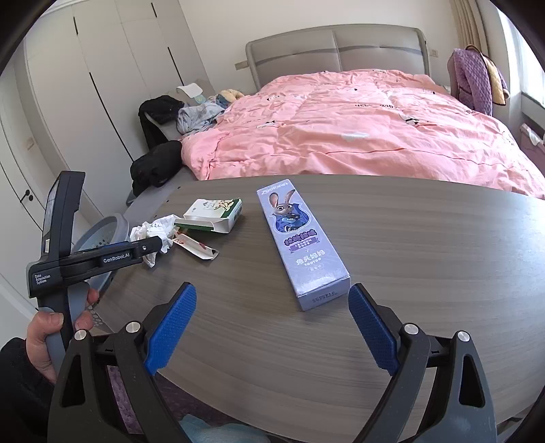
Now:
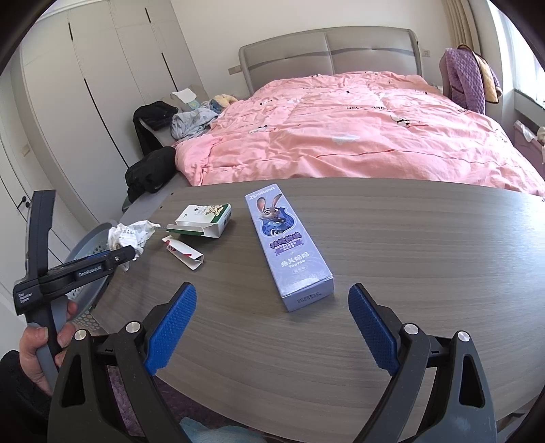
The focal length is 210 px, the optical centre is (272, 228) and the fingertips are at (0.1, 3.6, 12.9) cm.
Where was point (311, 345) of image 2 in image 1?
[325, 345]
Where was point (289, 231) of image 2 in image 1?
[304, 228]
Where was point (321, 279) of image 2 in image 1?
[337, 278]
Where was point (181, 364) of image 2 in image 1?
[187, 363]
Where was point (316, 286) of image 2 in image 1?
[332, 285]
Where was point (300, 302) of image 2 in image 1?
[315, 301]
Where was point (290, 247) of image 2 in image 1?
[305, 244]
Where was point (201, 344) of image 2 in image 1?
[211, 343]
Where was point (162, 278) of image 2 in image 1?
[169, 274]
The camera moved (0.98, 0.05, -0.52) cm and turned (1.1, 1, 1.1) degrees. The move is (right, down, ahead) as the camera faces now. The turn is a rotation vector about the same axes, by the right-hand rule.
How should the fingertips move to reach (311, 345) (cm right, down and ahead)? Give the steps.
Match in image 1: (325, 345)
Lens distortion: too large to triangulate
Depth ≈ 14.6 cm
Right of the camera ≈ 3.1 cm
Down from the camera ≈ 9.3 cm
From the fingertips = (right, down, depth) − fingertips = (3.1, 9.3, 14.6) − (0.1, 3.6, 12.9) = (3.0, 5.7, 1.7) cm
Between the fingers? no
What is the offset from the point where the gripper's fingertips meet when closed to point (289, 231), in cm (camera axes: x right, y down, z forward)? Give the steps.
Match in image 1: (304, 228)
Lens distortion: small
Without the rotation = (304, 228) rotated by (-1.1, -1, -1.1) degrees = (300, 231)
Shift in x = 300 − 289 = 11 px
Pixels from centre = 300 − 272 = 28 px
Depth = (focal length × move right − pixels from centre × move ahead) / shift = (210 × 0.98 − 28 × (-0.52)) / 11 = (205.8 − (-14.56)) / 11 = 220.36 / 11 = 20.0 cm
Right of the camera = (x − centre x) × depth / focal length = (289 − 272) × 20.0 / 210 = 1.6 cm
Down from the camera = (y − centre y) × depth / focal length = (231 − 228) × 20.0 / 210 = 0.3 cm
From the fingertips = (right, down, depth) − fingertips = (1.6, 0.3, 20.0) − (0.1, 3.6, 12.9) = (1.5, -3.3, 7.1) cm
Between the fingers? no
